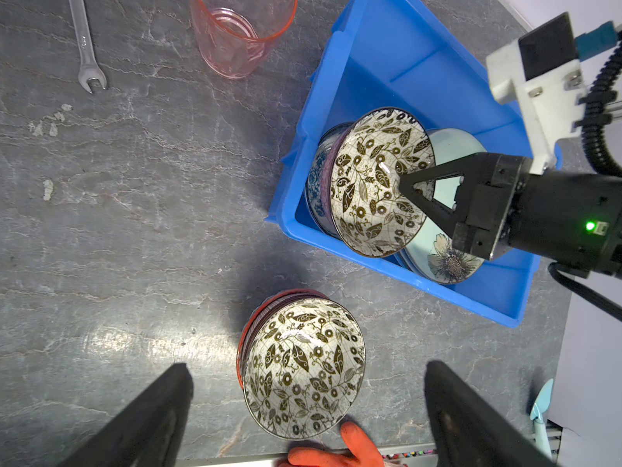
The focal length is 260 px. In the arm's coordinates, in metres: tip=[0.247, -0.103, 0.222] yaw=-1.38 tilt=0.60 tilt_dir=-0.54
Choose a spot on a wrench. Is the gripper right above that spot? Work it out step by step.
Wrench: pixel (89, 73)
Going straight down, the gripper lands at: (217, 274)
Gap right in the picture ≈ -0.109 m
Gap up in the picture ≈ 0.176 m
Picture right, in the arm's axes = (cos(yaw), sin(yaw)) = (cos(-1.38), sin(-1.38)) = (0.190, -0.982)
Picture up, in the arm's axes = (-sin(yaw), cos(yaw)) = (0.982, 0.190)
Move = gap right · picture right + gap up · picture up = -0.109 · (0.190, -0.982) + 0.176 · (0.982, 0.190) = (0.152, 0.140) m
Target = tip + move = (0.247, -0.103) + (0.152, 0.140) = (0.399, 0.037) m
Length of the move = √(0.152² + 0.140²) = 0.207 m
Lined up (within 0.02 m)? 0.207 ≥ 0.02, so no
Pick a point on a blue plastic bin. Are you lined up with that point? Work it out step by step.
Blue plastic bin: pixel (395, 60)
Going straight down, the gripper lands at: (217, 274)
Gap right in the picture ≈ 0.197 m
Gap up in the picture ≈ 0.232 m
Picture right, in the arm's axes = (cos(yaw), sin(yaw)) = (cos(-1.38), sin(-1.38)) = (0.190, -0.982)
Picture up, in the arm's axes = (-sin(yaw), cos(yaw)) = (0.982, 0.190)
Move = gap right · picture right + gap up · picture up = 0.197 · (0.190, -0.982) + 0.232 · (0.982, 0.190) = (0.265, -0.149) m
Target = tip + move = (0.247, -0.103) + (0.265, -0.149) = (0.512, -0.252) m
Length of the move = √(0.265² + (-0.149)²) = 0.304 m
Lined up (within 0.02 m)? 0.304 ≥ 0.02, so no
